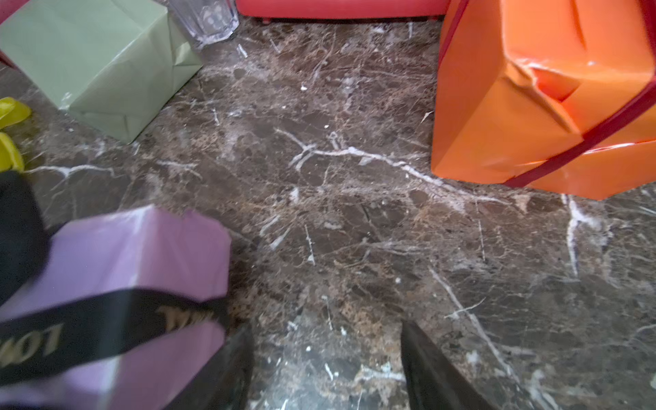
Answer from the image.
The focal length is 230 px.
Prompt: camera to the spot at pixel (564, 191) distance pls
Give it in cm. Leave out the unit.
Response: 18.7

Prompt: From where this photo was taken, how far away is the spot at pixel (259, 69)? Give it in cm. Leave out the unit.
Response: 27.7

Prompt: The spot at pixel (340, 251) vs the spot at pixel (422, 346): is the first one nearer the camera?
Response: No.

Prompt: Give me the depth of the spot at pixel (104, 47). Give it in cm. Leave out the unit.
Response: 22.0

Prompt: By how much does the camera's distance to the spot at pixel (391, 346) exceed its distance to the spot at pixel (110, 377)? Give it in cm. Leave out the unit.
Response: 8.1

